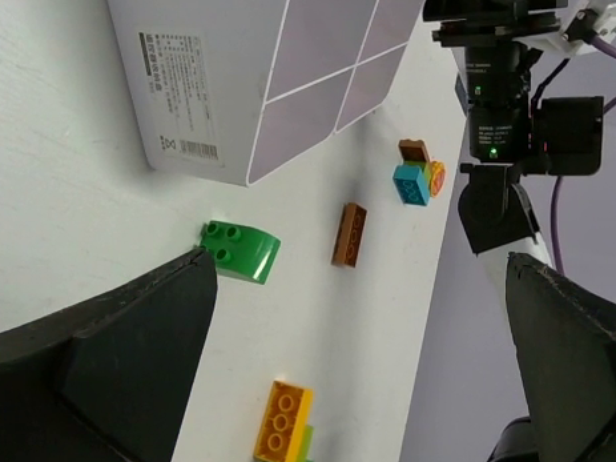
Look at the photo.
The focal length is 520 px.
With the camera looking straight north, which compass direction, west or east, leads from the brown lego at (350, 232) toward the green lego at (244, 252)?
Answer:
west
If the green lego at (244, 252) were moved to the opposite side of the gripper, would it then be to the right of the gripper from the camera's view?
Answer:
yes
